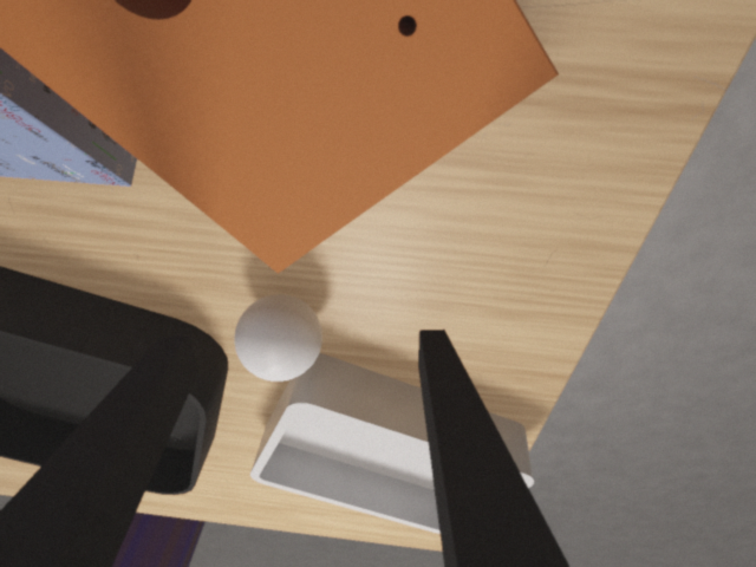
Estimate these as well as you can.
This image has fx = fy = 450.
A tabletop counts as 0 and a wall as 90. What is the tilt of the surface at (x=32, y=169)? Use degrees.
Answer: 37
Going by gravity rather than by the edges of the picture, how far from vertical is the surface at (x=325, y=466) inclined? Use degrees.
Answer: 0
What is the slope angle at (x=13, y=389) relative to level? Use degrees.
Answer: 0
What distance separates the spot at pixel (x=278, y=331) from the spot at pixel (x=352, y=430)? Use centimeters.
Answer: 13
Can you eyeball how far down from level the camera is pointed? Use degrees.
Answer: 48
